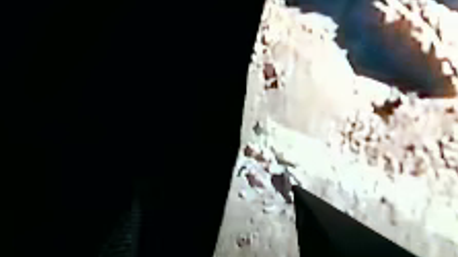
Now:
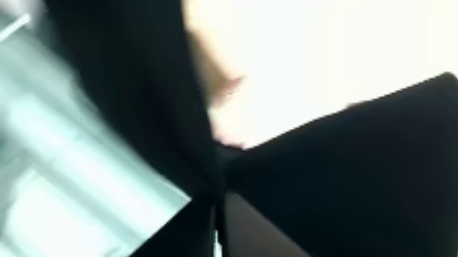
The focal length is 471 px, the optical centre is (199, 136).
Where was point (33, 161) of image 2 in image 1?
out of view
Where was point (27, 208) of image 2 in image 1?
out of view
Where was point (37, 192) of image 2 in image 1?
out of view
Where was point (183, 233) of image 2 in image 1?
on the gripper
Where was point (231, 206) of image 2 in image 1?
on the gripper
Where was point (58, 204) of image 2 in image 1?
out of view
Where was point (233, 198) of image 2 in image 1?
on the gripper
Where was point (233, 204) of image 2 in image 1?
on the gripper
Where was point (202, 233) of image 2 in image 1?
on the gripper
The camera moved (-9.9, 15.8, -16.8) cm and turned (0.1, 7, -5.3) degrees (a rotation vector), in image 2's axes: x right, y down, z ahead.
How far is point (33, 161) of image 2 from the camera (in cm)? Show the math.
In image 1: out of view, so can't triangulate
Depth ≈ 59.2 cm
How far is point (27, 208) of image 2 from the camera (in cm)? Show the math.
In image 1: out of view, so can't triangulate
Depth ≈ 61.2 cm
